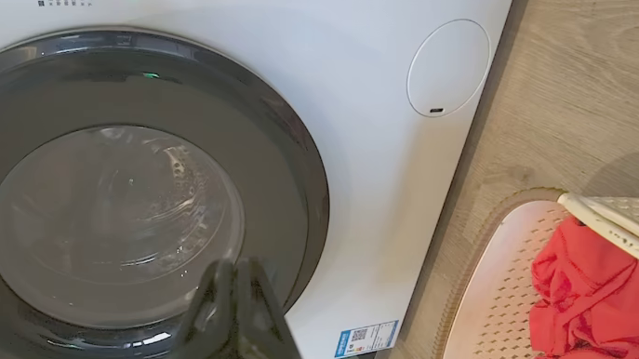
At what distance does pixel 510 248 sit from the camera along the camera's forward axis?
47.4 centimetres

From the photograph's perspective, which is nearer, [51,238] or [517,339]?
[51,238]

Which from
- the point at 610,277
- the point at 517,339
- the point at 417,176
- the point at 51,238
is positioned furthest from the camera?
the point at 417,176

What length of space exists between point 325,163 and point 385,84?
11.4cm

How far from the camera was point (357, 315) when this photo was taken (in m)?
0.75

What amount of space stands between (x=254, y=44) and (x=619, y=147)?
0.38 m

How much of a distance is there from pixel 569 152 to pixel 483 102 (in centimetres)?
13.9

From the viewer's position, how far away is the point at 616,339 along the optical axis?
0.44 meters

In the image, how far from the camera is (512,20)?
616 mm

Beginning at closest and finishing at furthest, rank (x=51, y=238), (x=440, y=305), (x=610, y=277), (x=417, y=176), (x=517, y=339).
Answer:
1. (x=610, y=277)
2. (x=51, y=238)
3. (x=517, y=339)
4. (x=417, y=176)
5. (x=440, y=305)

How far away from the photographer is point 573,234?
0.44 m

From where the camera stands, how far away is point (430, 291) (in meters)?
0.78

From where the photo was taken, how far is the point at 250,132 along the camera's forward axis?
18.98 inches

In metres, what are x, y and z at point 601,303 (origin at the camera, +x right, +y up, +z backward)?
(0.244, -0.110, -0.447)

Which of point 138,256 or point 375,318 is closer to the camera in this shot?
point 138,256

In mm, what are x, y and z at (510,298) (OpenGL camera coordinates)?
(196, -125, -520)

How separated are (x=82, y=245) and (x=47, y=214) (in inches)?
2.38

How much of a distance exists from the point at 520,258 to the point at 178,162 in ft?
1.21

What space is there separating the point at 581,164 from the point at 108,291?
57.6cm

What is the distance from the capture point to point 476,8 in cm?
56.0

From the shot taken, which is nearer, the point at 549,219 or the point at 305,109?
the point at 549,219

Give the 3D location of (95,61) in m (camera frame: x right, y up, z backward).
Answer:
(-0.198, 0.106, -0.382)

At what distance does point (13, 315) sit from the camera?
1.627 ft
